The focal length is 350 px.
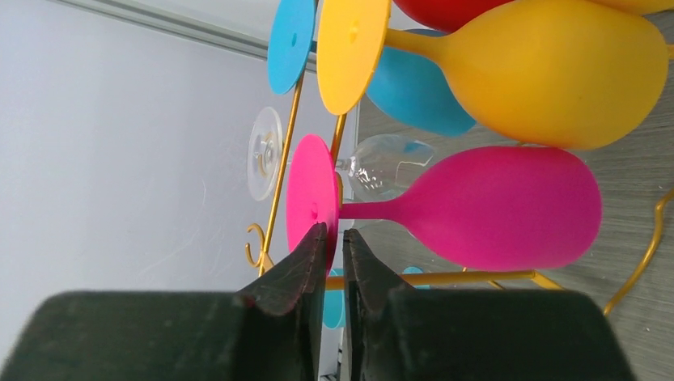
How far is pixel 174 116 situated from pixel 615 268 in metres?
0.697

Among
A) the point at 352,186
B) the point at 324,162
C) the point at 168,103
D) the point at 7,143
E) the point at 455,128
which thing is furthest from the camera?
the point at 168,103

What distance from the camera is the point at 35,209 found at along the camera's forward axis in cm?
55.4

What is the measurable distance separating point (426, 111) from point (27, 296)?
66.3cm

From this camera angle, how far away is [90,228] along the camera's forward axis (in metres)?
0.591

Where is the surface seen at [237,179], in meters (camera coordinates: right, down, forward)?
(-0.203, -0.023, 0.719)

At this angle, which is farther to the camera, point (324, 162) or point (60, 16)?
point (60, 16)

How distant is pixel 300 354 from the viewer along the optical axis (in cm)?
6.0

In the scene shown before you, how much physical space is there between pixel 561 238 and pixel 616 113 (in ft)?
0.231

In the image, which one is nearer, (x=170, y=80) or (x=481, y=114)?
(x=481, y=114)

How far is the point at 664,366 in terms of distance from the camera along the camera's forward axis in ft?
1.004

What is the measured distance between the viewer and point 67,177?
1.887 ft

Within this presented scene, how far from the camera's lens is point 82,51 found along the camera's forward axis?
22.99 inches

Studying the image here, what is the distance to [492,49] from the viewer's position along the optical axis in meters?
0.167

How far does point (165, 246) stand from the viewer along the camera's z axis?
0.651m

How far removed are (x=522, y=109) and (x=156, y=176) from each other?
63.3cm

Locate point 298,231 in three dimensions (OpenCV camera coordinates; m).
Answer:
(-0.018, 0.020, 0.169)

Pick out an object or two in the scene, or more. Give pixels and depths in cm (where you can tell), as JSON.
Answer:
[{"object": "gold wire", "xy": [279, 171]}, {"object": "pink bowl", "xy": [498, 207], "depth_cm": 18.4}]
